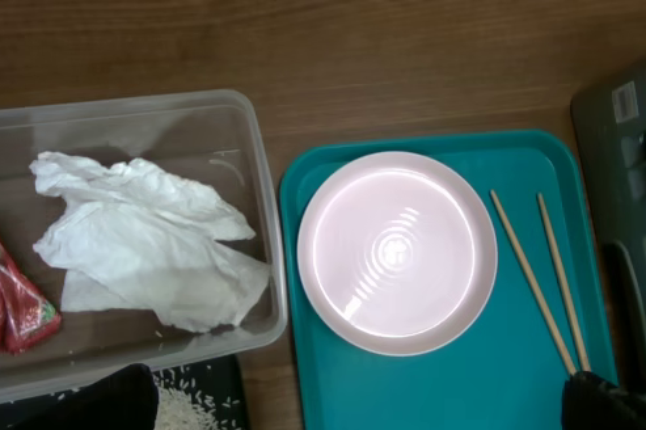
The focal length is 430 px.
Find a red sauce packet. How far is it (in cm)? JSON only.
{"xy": [26, 316], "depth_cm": 33.3}
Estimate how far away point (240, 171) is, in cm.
39.7
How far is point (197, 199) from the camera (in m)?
0.370
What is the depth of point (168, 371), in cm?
36.1
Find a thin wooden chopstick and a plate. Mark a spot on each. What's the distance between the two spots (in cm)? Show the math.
Thin wooden chopstick: at (505, 220), depth ≈ 43.2 cm
Plate: at (396, 248), depth ≈ 40.5 cm
Offset in the image plane ≈ 11.6 cm
Depth offset = 43.2 - 40.5 = 2.7 cm
Distance = √(offset in the image plane² + depth offset²) = √(11.6² + 2.7²) = 11.9 cm
